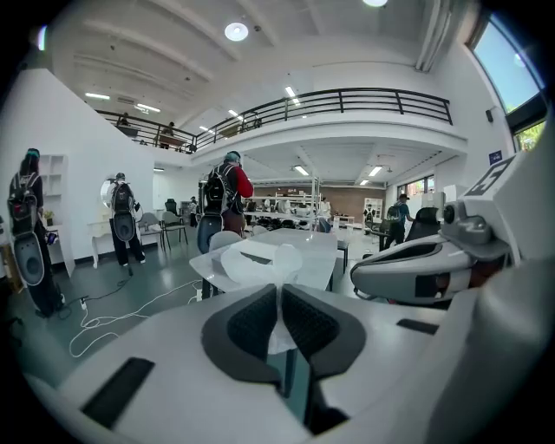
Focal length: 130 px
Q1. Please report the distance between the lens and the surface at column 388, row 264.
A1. Approx. 0.09 m

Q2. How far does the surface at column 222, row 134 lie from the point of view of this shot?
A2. Approx. 3.72 m

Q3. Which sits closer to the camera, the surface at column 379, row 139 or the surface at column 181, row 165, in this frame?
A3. The surface at column 379, row 139

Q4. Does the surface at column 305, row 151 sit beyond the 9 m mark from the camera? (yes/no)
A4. No

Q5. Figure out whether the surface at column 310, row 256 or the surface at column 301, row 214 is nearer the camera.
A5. The surface at column 310, row 256

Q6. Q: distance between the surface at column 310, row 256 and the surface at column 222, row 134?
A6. Approx. 4.76 m

